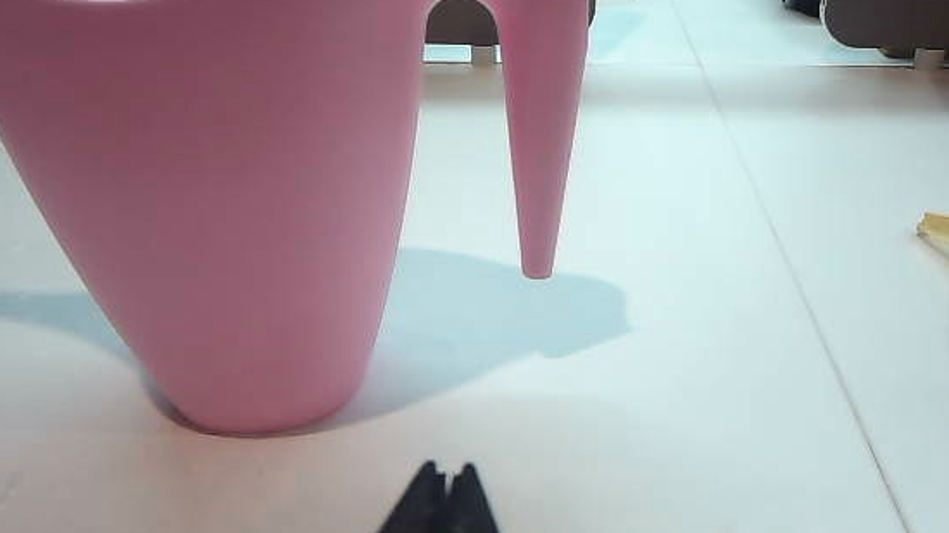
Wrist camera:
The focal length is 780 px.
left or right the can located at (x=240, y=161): left
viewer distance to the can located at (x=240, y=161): 23.2 cm
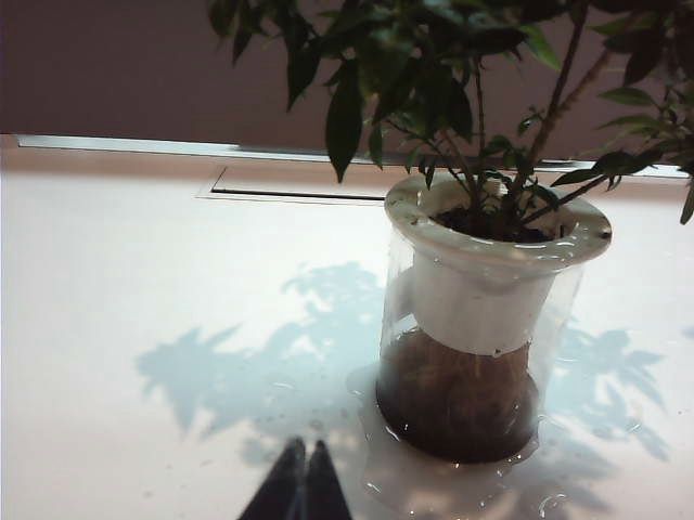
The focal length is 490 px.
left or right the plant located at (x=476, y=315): right
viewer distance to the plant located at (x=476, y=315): 24.0 cm
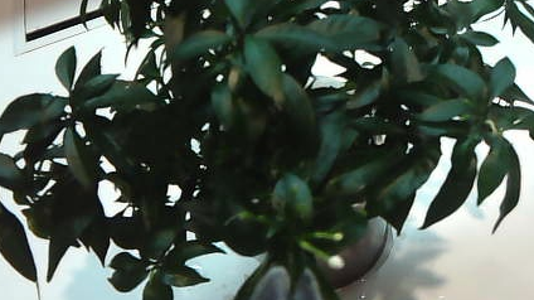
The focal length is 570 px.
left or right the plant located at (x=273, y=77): left
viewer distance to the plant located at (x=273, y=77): 16.2 cm
